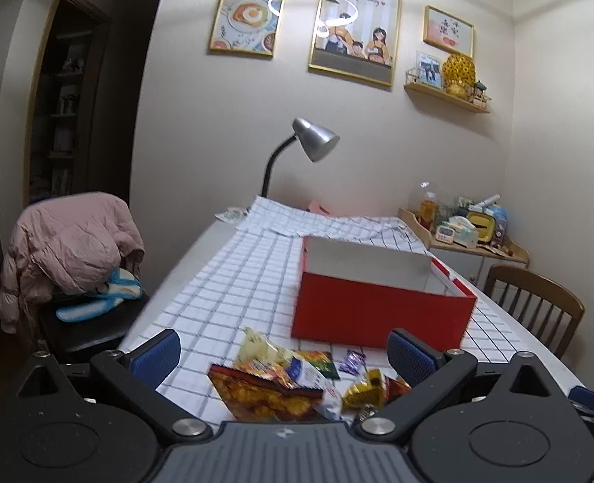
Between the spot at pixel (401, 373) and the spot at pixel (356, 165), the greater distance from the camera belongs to the spot at pixel (356, 165).
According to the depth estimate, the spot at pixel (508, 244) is 1.34 meters from the camera.
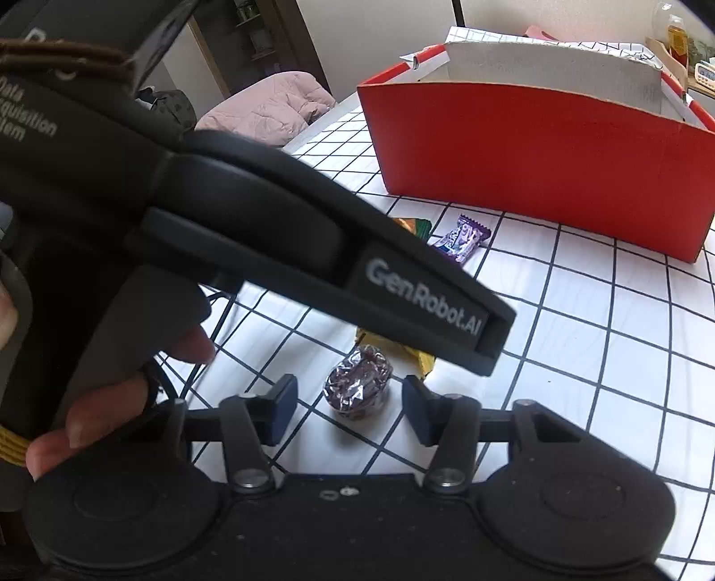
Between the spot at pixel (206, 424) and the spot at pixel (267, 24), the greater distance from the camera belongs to the spot at pixel (267, 24).
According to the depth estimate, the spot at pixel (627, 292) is 0.16 meters from the camera.
